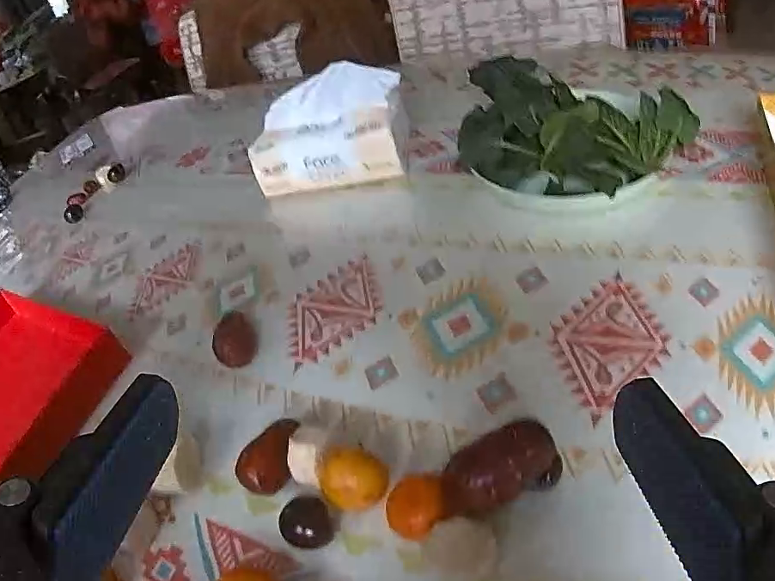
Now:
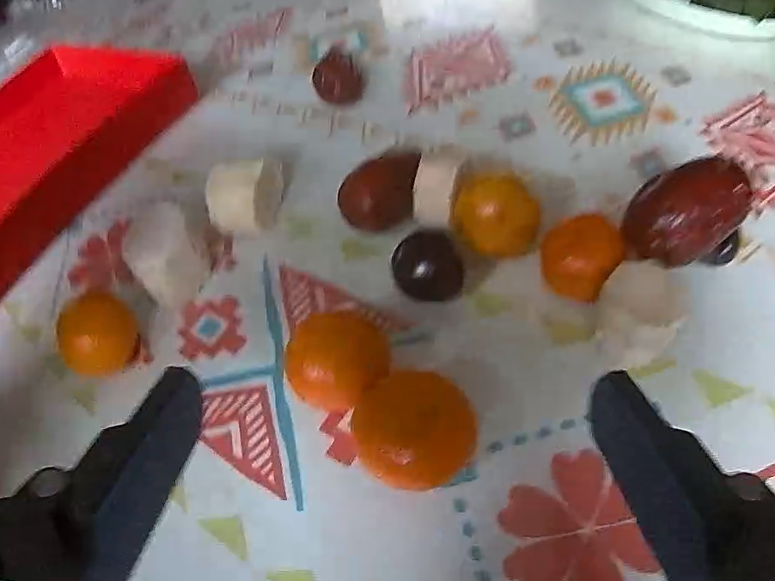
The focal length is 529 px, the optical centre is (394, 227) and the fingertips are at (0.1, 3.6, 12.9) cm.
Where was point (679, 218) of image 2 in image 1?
[481, 481]
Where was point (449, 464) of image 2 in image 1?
out of view
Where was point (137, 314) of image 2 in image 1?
[112, 559]
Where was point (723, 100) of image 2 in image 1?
[575, 296]
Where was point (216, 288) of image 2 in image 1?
[164, 539]
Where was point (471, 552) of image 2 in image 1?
out of view
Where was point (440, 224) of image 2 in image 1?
[312, 490]
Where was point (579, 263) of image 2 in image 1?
[410, 519]
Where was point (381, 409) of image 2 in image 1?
out of view
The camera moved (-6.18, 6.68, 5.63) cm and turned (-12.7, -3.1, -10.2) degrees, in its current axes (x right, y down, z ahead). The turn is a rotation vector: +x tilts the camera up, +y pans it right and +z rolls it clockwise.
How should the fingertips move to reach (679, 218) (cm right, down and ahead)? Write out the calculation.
Same point in image 1: (481, 481)
Lens distortion: too large to triangulate
Estimated depth ≈ 15.0 cm
Right of the camera ≈ 9.0 cm
Down from the camera ≈ -0.3 cm
From the fingertips = (right, down, depth) − fingertips = (9.0, -0.3, 15.0) − (0.1, 3.6, 12.9) = (8.9, -3.9, 2.1) cm
Between the fingers? no
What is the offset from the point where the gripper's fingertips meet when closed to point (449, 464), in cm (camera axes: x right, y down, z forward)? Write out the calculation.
Same point in image 1: out of view, so can't triangulate
Estimated depth ≈ 13.3 cm
Right of the camera ≈ 1.5 cm
Down from the camera ≈ 6.5 cm
From the fingertips = (right, down, depth) − fingertips = (1.5, 6.5, 13.3) − (0.1, 3.6, 12.9) = (1.4, 2.9, 0.4) cm
Between the fingers? no
